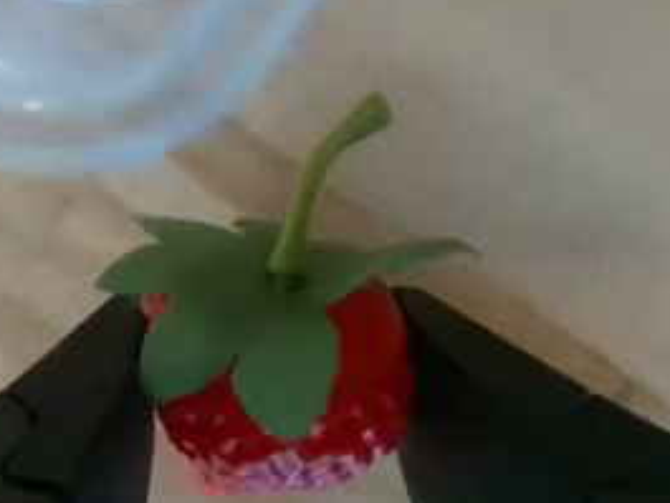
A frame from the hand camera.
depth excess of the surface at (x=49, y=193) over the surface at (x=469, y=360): 3.4 cm
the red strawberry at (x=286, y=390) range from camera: 8.7 cm
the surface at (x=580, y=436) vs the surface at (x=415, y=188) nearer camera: the surface at (x=580, y=436)
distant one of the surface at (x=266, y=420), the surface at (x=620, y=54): the surface at (x=620, y=54)
